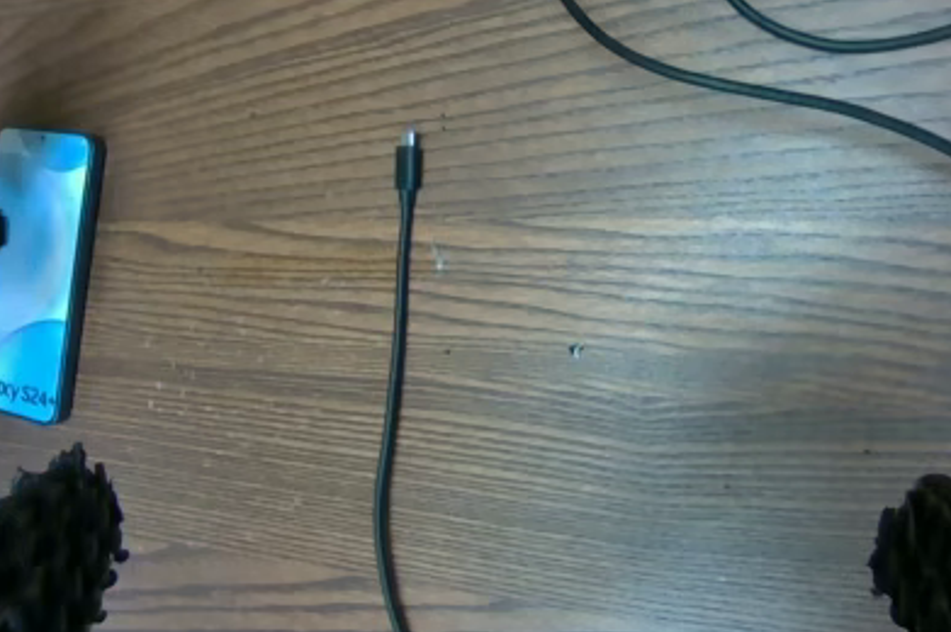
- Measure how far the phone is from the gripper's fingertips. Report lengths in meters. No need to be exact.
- Estimated at 0.42 metres.
